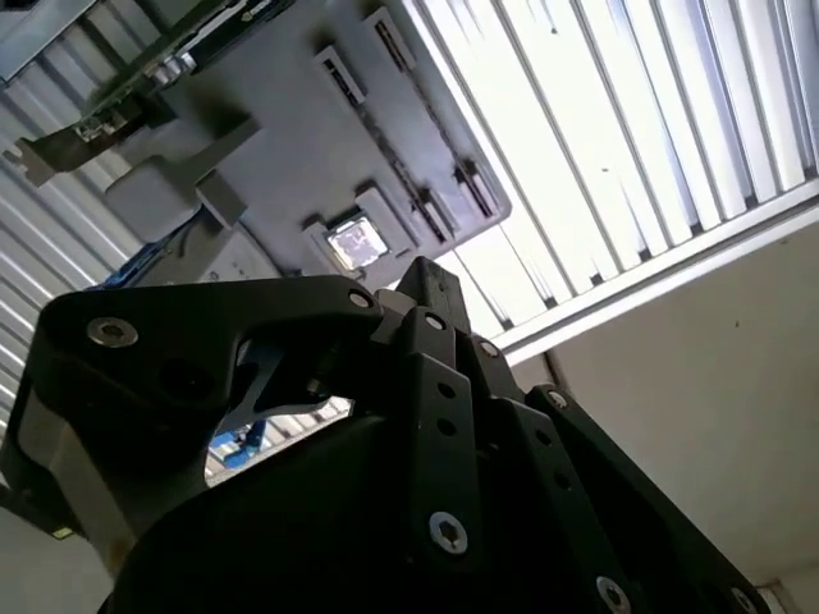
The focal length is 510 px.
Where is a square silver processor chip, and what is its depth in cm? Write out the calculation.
Location: (356, 242)
Opposite edges: (336, 256), (377, 231)
Size in pixels = sqrt((377 - 336)**2 + (256 - 231)**2) = 48 px
Real size ~ 3.5 cm
Distance = focal length * real size / size in pixels = 510 * 3.5 / 48 = 37.2 cm
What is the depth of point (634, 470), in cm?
10.0
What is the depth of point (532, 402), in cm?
11.4
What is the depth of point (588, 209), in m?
0.368
